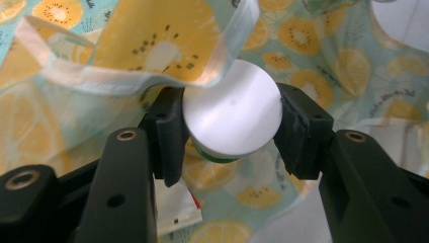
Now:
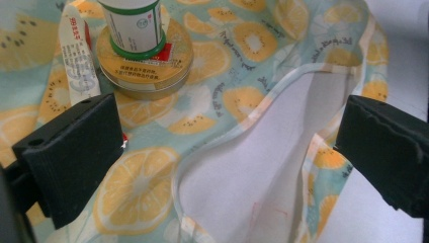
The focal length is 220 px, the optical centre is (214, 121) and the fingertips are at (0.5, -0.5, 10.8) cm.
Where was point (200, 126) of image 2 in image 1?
[267, 199]
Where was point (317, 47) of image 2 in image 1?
[376, 101]
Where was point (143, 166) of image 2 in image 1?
[222, 241]
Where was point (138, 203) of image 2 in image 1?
out of view
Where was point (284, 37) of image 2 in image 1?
[340, 88]
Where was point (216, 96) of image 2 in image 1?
[278, 166]
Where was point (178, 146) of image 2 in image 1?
[250, 222]
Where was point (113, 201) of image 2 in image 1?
out of view
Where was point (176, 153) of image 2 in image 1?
[249, 229]
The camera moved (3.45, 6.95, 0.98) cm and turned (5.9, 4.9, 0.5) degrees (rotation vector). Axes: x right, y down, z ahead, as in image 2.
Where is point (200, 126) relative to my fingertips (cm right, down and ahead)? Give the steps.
In image 1: (267, 199)
Lens distortion: small
Corrected for the turn = (267, 199) rotated by (-5.9, -4.9, -0.5) degrees = (250, 224)
Shift in y = 224 − 126 = 98 px
Pixels from centre = 224 − 121 = 103 px
Depth = (focal length × move down − pixels from centre × move ahead) ÷ shift = (220 × 6.95 − 103 × 0.98) ÷ 98 = (1529 − 100.94) ÷ 98 = 1428.06 ÷ 98 = 14.6 cm
Right of the camera = (x − centre x) × depth ÷ focal length = (200 − 214) × 14.6 ÷ 220 = -0.9 cm
Down from the camera = (y − centre y) × depth ÷ focal length = (126 − 121) × 14.6 ÷ 220 = 0.3 cm
Offset = (right, down, depth) − fingertips = (-0.9, 0.3, 14.6) − (0.5, -0.5, 10.8) = (-1.4, 0.8, 3.8) cm
If I closed now, would that point be between the fingertips? no
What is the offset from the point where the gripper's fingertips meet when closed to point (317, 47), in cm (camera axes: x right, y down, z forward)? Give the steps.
In image 1: (376, 101)
Lens distortion: small
Corrected for the turn = (376, 101) rotated by (-5.9, -4.9, -0.5) degrees = (348, 123)
Shift in y = 123 − 47 = 76 px
Pixels from centre = 123 − 121 = 2 px
Depth = (focal length × move down − pixels from centre × move ahead) ÷ shift = (220 × 6.95 − 2 × 0.98) ÷ 76 = (1529 − 1.96) ÷ 76 = 1527.04 ÷ 76 = 20.1 cm
Right of the camera = (x − centre x) × depth ÷ focal length = (317 − 214) × 20.1 ÷ 220 = 9.4 cm
Down from the camera = (y − centre y) × depth ÷ focal length = (47 − 121) × 20.1 ÷ 220 = -6.8 cm
Offset = (right, down, depth) − fingertips = (9.4, -6.8, 20.1) − (0.5, -0.5, 10.8) = (8.9, -6.3, 9.3) cm
If I closed now, would that point be between the fingertips? no
